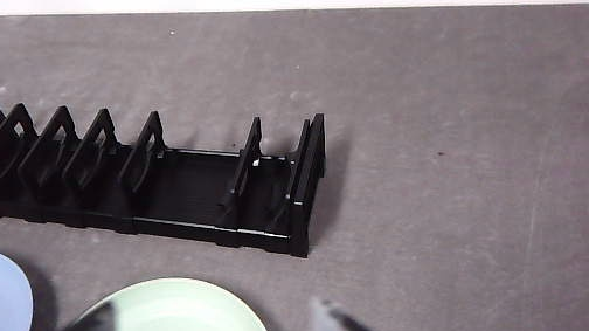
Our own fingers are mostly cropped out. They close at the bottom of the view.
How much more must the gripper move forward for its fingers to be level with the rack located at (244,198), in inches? ~15.7 in
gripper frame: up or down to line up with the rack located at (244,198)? down
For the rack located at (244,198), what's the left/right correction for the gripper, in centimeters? 2.2 cm right
